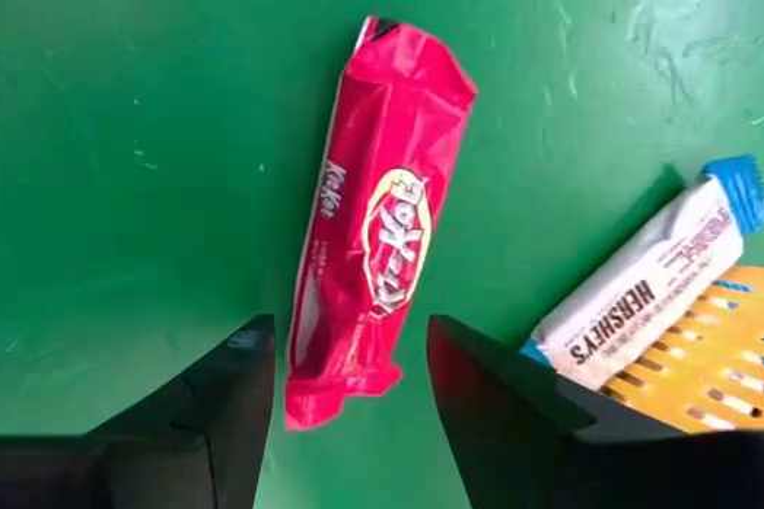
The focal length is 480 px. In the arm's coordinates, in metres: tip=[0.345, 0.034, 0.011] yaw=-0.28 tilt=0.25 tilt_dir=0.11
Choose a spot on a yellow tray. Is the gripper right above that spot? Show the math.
Yellow tray: pixel (704, 381)
Where the gripper would land: (363, 339)
Gap right in the image ≈ 0.097 m
Gap up in the image ≈ -0.020 m
Image right, in the arm's axes = (cos(yaw), sin(yaw)) = (cos(-0.28), sin(-0.28)) = (0.961, -0.276)
Image up, in the arm's axes = (-sin(yaw), cos(yaw)) = (0.276, 0.961)
Move = gap right × image right + gap up × image up = 0.097 × (0.961, -0.276) + (-0.020) × (0.276, 0.961) = (0.088, -0.046) m
New position = tip + move = (0.345, 0.034) + (0.088, -0.046) = (0.433, -0.012) m
Length of the move = √(0.088² + (-0.046)²) = 0.099 m
Lined up (within 0.02 m)? 0.099 ≥ 0.02, so no
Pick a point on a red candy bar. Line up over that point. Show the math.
Red candy bar: pixel (406, 94)
Where the gripper would land: (363, 339)
Gap right in the image ≈ 0.008 m
Gap up in the image ≈ 0.054 m
Image right, in the arm's axes = (cos(yaw), sin(yaw)) = (cos(-0.28), sin(-0.28)) = (0.961, -0.276)
Image up, in the arm's axes = (-sin(yaw), cos(yaw)) = (0.276, 0.961)
Move = gap right × image right + gap up × image up = 0.008 × (0.961, -0.276) + 0.054 × (0.276, 0.961) = (0.023, 0.050) m
New position = tip + move = (0.345, 0.034) + (0.023, 0.050) = (0.368, 0.084) m
Length of the move = √(0.023² + 0.050²) = 0.055 m
Lined up to begin with (within 0.02 m)? 0.055 ≥ 0.02, so no
